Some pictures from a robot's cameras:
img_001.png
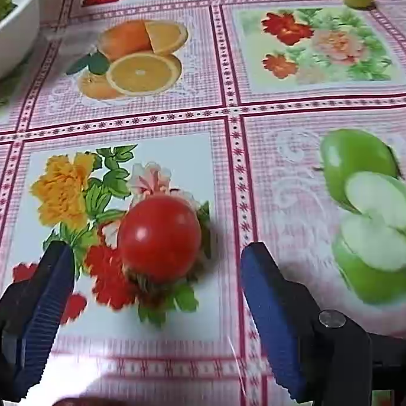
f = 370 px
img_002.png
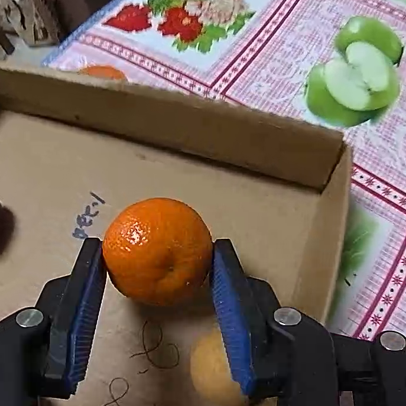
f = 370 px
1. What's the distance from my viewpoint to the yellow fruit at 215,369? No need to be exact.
99 mm
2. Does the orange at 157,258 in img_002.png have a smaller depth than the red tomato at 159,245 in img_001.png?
yes
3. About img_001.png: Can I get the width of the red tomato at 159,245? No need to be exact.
31 mm
